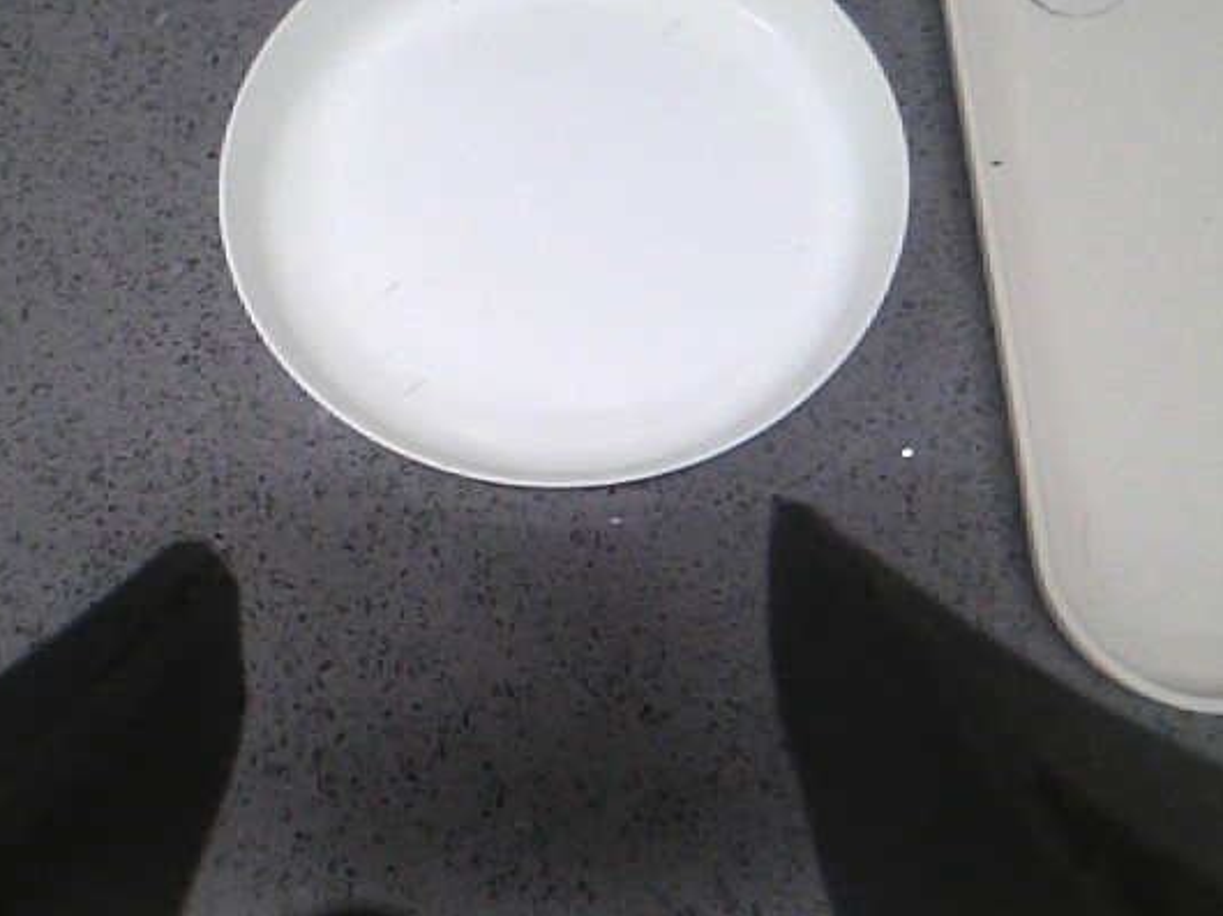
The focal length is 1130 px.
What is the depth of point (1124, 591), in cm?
27.1
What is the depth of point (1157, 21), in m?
0.332
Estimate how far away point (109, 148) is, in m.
0.344
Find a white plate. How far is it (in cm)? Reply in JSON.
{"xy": [566, 164], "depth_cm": 33.0}
